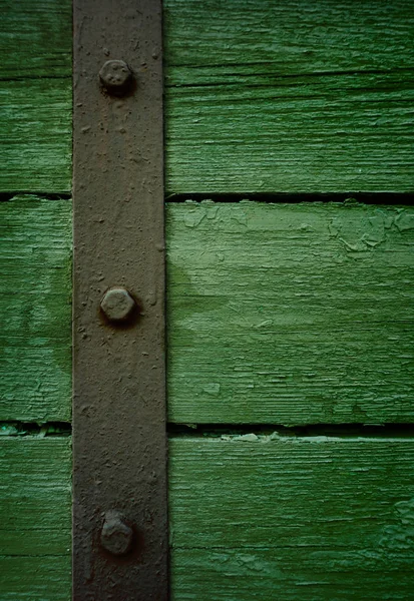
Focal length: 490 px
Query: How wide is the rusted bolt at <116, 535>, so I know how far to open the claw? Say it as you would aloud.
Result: Two centimetres
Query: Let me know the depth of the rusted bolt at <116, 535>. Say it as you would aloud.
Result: Twenty-eight centimetres
